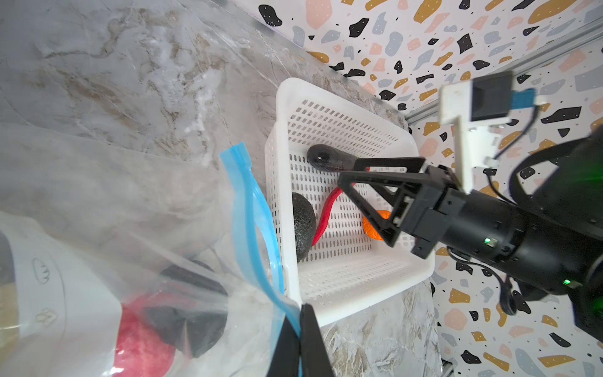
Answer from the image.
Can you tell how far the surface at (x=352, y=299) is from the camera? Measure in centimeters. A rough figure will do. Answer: Approx. 26 centimeters.
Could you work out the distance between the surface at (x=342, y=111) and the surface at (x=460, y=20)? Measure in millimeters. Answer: Approx. 355 millimeters.
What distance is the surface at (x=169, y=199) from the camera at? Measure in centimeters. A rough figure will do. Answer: Approx. 24 centimeters.
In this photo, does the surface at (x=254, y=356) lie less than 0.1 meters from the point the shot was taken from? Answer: No.
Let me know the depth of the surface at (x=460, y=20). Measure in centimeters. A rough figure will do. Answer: Approx. 43 centimeters.
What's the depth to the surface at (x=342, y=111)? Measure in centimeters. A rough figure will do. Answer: Approx. 32 centimeters.
